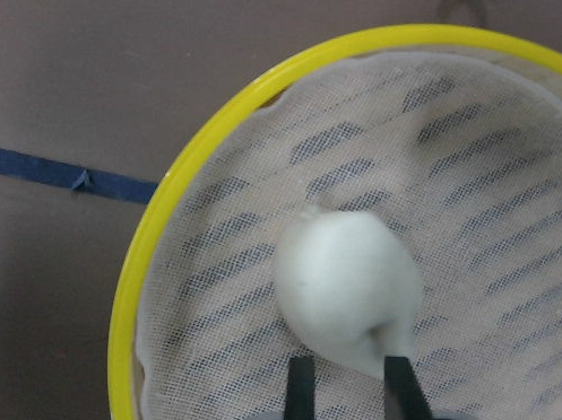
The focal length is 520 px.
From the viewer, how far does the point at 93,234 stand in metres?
0.219

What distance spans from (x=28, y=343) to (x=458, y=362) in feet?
0.570

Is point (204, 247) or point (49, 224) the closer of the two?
point (204, 247)

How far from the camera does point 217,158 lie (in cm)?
18.1

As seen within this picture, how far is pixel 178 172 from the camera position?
171 millimetres

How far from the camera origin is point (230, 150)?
7.15 inches

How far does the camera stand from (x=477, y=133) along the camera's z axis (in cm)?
20.6

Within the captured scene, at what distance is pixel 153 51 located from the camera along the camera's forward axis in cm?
21.7

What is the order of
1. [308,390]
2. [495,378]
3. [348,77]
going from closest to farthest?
[308,390] → [348,77] → [495,378]

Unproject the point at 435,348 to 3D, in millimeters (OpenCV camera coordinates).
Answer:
(61, 55, 205)

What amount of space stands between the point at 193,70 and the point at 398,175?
95 mm

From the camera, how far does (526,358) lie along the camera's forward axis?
8.34 inches

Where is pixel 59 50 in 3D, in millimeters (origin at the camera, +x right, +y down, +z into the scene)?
(-88, -64, 213)

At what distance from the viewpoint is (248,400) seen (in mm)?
203

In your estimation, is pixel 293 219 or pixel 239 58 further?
pixel 239 58

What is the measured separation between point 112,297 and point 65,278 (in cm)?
2.0

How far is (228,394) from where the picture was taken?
0.201m

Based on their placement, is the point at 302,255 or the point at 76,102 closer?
the point at 302,255

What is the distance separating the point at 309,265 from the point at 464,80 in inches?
3.59

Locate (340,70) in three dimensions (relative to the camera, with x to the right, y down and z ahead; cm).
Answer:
(2.1, -4.8, 17.9)

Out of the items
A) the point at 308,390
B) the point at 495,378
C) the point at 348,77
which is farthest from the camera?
the point at 495,378

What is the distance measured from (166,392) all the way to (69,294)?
0.206ft

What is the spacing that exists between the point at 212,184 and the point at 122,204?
55 mm
